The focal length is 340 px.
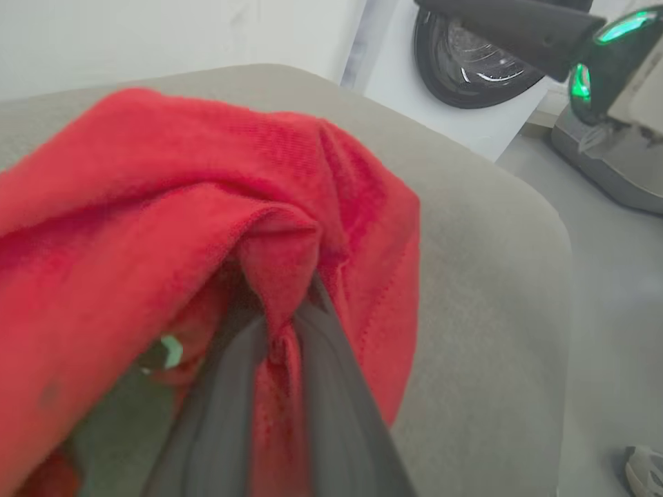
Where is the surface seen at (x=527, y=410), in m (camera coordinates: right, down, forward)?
(0.111, 0.093, 0.206)

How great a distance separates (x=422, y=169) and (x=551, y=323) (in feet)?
0.617

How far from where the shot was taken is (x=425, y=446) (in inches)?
6.62

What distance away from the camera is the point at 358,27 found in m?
1.000

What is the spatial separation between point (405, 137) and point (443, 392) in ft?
1.061

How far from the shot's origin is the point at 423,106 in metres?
1.085

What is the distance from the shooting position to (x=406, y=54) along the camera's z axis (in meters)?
1.022

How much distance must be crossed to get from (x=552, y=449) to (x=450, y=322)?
82mm

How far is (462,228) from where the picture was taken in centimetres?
31.3

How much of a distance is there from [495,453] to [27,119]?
361 millimetres

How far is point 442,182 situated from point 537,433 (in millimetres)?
241

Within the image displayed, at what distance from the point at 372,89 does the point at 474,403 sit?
1.054 meters

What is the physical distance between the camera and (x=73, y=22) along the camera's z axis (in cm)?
39.3

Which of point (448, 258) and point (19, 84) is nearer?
point (448, 258)

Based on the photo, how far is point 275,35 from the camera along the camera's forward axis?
725 mm

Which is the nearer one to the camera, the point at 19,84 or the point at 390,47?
the point at 19,84

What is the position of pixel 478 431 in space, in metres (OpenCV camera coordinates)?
(0.076, 0.096, 0.187)

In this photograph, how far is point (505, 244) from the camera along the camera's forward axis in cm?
32.2

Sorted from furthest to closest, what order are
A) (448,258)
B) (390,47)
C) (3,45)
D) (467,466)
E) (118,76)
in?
1. (390,47)
2. (118,76)
3. (3,45)
4. (448,258)
5. (467,466)

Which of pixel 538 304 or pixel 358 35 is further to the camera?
pixel 358 35

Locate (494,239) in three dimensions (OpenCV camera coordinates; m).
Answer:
(0.144, -0.009, 0.319)

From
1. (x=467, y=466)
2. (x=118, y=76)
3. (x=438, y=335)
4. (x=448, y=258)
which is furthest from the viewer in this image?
(x=118, y=76)

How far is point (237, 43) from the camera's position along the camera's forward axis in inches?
25.62
